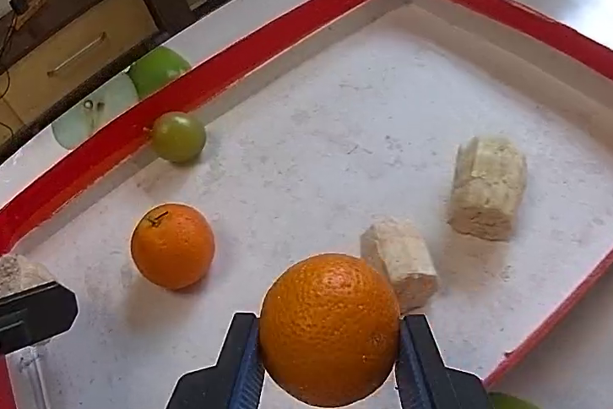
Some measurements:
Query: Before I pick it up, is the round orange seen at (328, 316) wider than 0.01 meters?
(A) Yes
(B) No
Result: A
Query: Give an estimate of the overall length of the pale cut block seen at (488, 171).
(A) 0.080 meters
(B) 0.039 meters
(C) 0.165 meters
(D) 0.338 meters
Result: B
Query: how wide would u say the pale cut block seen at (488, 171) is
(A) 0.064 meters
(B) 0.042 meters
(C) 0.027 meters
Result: C
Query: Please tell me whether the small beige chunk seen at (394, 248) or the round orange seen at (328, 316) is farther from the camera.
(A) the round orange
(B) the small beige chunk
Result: B
